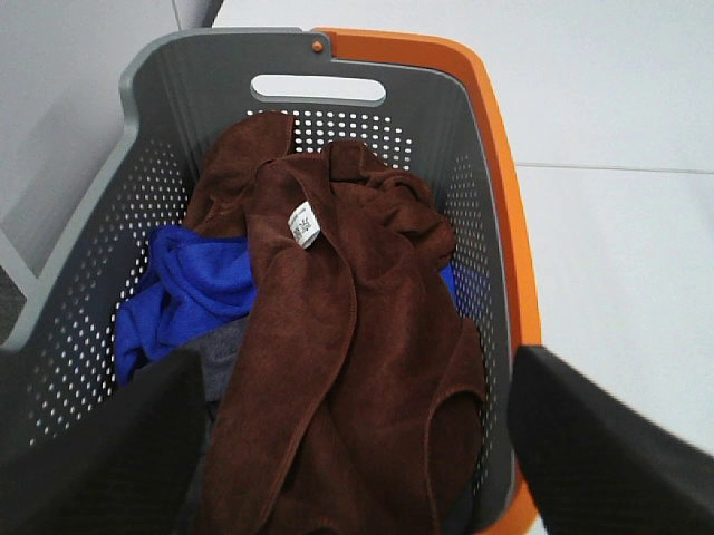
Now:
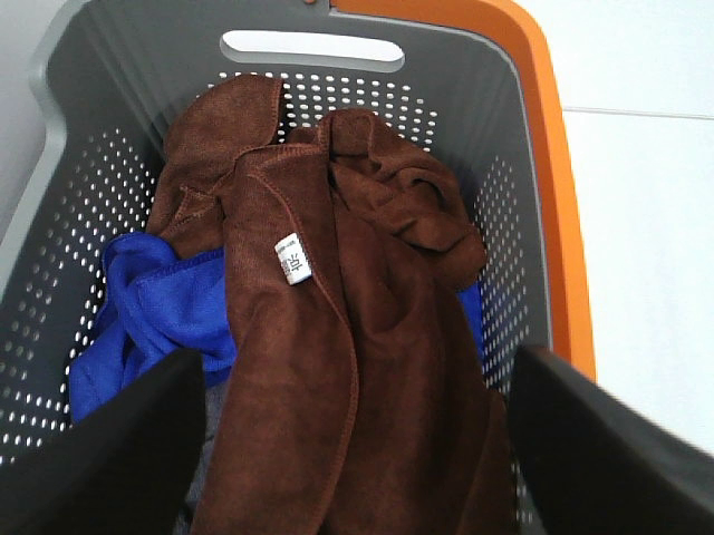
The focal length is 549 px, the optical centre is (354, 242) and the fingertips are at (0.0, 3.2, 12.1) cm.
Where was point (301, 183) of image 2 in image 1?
[310, 175]
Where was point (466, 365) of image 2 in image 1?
[442, 301]
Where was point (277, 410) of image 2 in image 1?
[291, 321]
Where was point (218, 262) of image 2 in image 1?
[240, 244]
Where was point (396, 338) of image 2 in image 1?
[385, 280]
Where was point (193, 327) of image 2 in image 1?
[221, 281]
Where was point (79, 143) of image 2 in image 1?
[145, 140]
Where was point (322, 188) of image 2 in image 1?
[326, 185]
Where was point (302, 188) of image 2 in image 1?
[311, 178]
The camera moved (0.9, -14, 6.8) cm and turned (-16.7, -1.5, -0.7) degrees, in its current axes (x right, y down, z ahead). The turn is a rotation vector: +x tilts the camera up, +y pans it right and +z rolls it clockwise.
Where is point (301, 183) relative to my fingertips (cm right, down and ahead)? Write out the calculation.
Same point in image 1: (310, 175)
Lens distortion: small
Without the rotation = (310, 175) rotated by (16.7, 1.5, 0.7) degrees = (323, 1)
Disparity in y = 1 − 183 = -182 px
Pixels from centre = 1 − 242 = -241 px
Depth = (focal length × move down − pixels from centre × move ahead) ÷ disparity = (549 × (-14) − (-241) × 6.8) ÷ (-182) = (-7686 − (-1638.8)) ÷ (-182) = -6047.2 ÷ (-182) = 33.2 cm
Right of the camera = (x − centre x) × depth ÷ focal length = (301 − 354) × 33.2 ÷ 549 = -3.2 cm
Down from the camera = (y − centre y) × depth ÷ focal length = (183 − 242) × 33.2 ÷ 549 = -3.6 cm
Offset = (right, down, depth) − fingertips = (-3.2, -3.6, 33.2) − (0.0, 3.2, 12.1) = (-3.2, -6.8, 21.1) cm
Between the fingers? no
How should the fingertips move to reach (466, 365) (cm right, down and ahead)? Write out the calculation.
Same point in image 1: (442, 301)
Lens distortion: small
Without the rotation = (442, 301) rotated by (16.7, 1.5, 0.7) degrees = (458, 141)
Disparity in y = 141 − 365 = -224 px
Pixels from centre = 141 − 242 = -101 px
Depth = (focal length × move down − pixels from centre × move ahead) ÷ disparity = (549 × (-14) − (-101) × 6.8) ÷ (-224) = (-7686 − (-686.8)) ÷ (-224) = -6999.2 ÷ (-224) = 31.2 cm
Right of the camera = (x − centre x) × depth ÷ focal length = (466 − 354) × 31.2 ÷ 549 = 6.4 cm
Down from the camera = (y − centre y) × depth ÷ focal length = (365 − 242) × 31.2 ÷ 549 = 7.0 cm
Offset = (right, down, depth) − fingertips = (6.4, 7.0, 31.2) − (0.0, 3.2, 12.1) = (6.4, 3.8, 19.1) cm
Between the fingers? no
